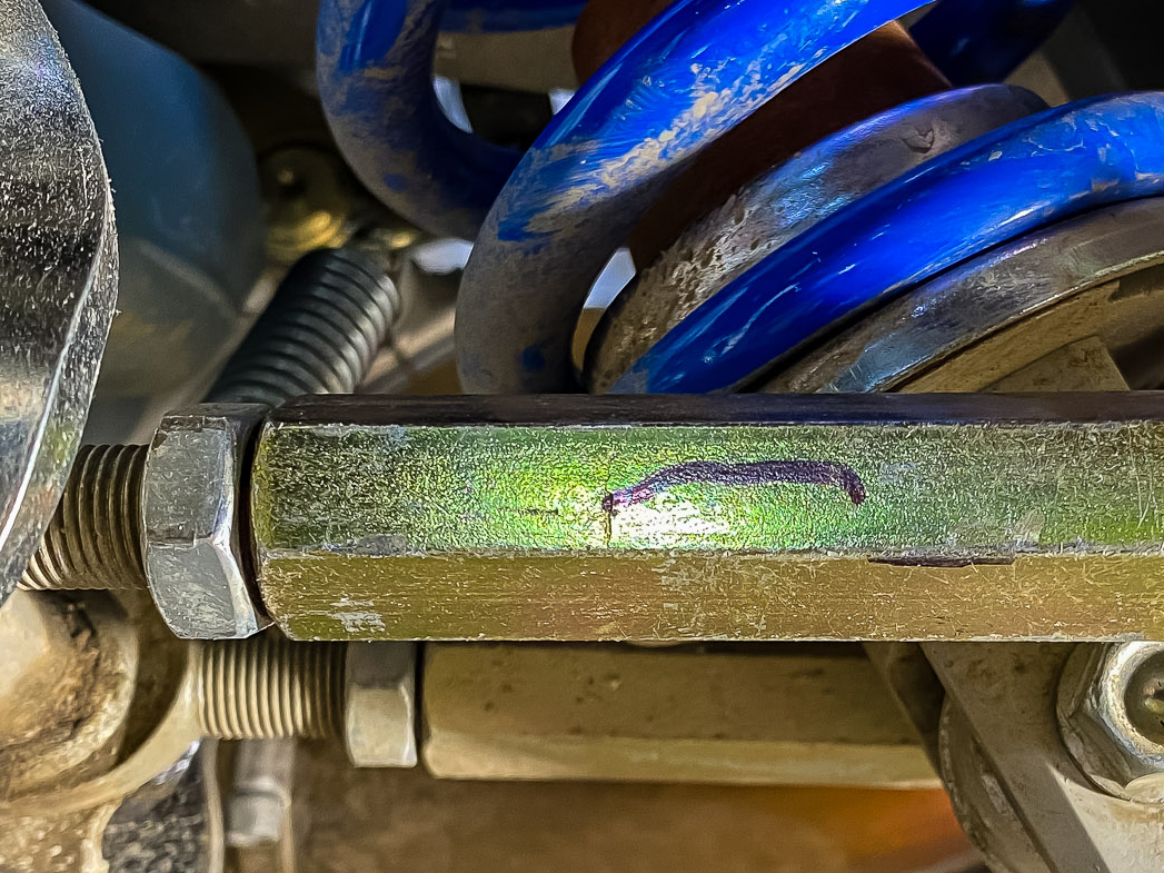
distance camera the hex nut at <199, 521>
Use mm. 183 mm
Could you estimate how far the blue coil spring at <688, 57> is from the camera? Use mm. 212 mm
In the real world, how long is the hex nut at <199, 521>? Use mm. 23 mm
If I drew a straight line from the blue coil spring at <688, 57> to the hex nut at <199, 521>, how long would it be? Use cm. 7.6 cm
